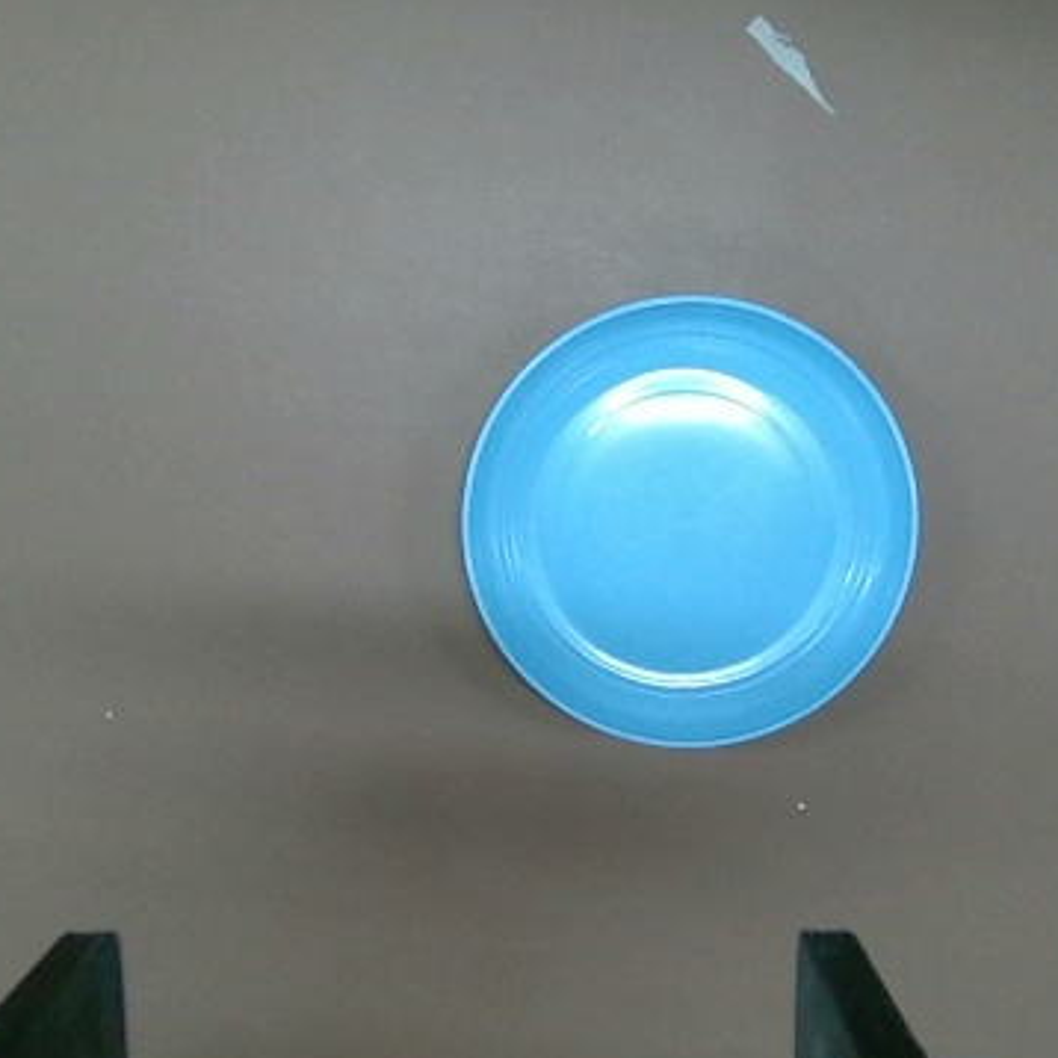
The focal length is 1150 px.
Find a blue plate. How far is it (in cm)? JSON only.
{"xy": [693, 503], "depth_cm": 51.6}
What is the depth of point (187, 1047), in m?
0.549
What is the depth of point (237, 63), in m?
0.506
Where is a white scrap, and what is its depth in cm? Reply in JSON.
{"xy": [784, 54], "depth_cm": 50.4}
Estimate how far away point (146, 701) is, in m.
0.534
